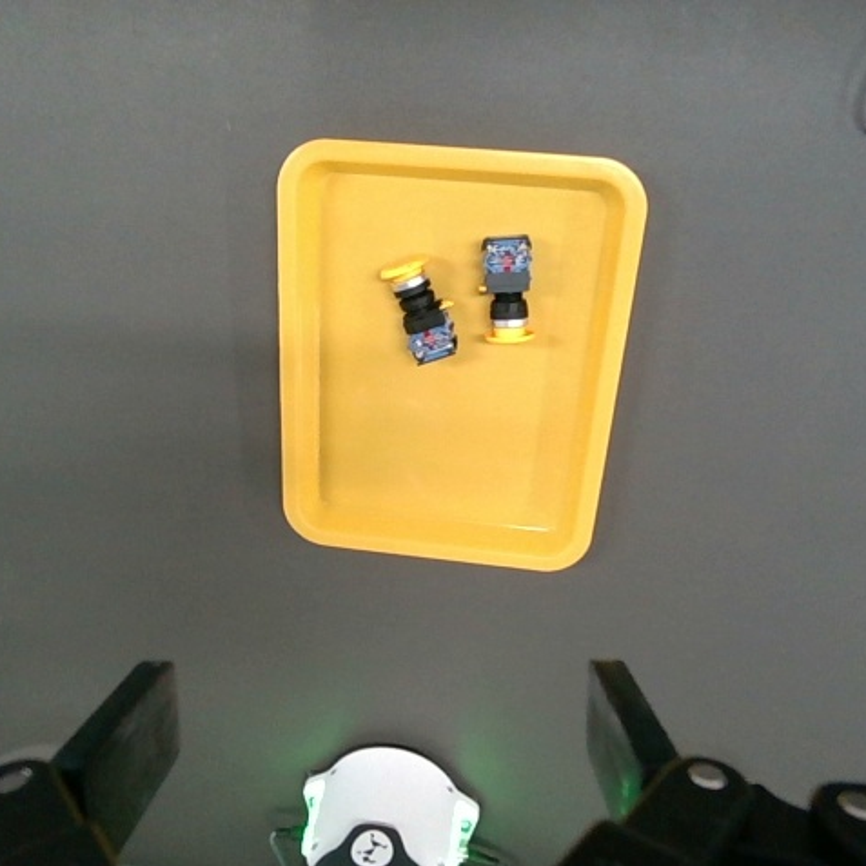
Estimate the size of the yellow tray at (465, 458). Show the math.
Real size ≈ 33.4 cm
Opposite edges: (437, 557), (465, 149)
Apparent size = √((465 − 437)² + (557 − 149)²) = 409 px
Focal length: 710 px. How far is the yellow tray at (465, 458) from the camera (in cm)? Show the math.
Depth = focal length × real size / apparent size = 710 × 33.4 / 409 = 58.0 cm
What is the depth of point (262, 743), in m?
0.767
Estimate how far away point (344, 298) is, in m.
0.568
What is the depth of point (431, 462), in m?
0.613
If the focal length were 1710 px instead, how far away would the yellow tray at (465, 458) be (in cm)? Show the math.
Depth = focal length × real size / apparent size = 1710 × 33.4 / 409 = 139.6 cm
